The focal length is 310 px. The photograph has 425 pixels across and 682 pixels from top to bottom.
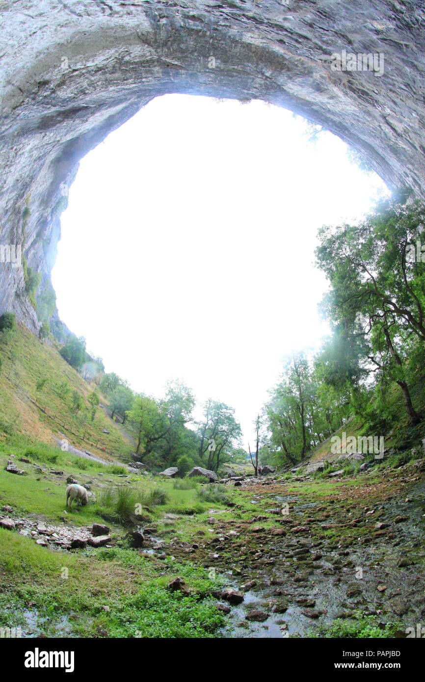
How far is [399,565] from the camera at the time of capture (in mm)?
5594

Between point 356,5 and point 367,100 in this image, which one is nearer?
point 356,5

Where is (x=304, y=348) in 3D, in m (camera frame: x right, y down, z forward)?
(12.07, 1.00, 40.50)

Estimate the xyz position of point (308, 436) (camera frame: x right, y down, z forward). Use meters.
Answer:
(14.11, 14.04, 45.19)

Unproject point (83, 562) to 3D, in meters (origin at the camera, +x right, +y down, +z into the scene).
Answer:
(-2.64, 4.52, 6.31)

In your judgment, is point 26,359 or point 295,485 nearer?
point 295,485

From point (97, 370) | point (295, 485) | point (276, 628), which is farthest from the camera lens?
point (97, 370)

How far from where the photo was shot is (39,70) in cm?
625

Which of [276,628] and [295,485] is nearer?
[276,628]

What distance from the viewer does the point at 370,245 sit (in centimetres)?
1677

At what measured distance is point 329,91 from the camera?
7312 mm

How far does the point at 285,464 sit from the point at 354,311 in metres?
31.4

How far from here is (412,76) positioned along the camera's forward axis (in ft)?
17.0

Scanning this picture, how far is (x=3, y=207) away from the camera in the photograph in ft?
40.8

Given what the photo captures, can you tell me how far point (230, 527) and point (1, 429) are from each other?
16417mm

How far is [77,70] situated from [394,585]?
11710 millimetres

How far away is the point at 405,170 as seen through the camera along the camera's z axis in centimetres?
806

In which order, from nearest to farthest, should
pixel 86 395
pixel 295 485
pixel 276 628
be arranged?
pixel 276 628, pixel 295 485, pixel 86 395

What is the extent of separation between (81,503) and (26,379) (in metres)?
25.3

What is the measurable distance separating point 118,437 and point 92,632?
44.6 m

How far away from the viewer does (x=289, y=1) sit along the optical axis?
193 inches

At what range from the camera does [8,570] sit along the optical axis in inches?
207

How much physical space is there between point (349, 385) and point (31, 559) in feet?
55.7
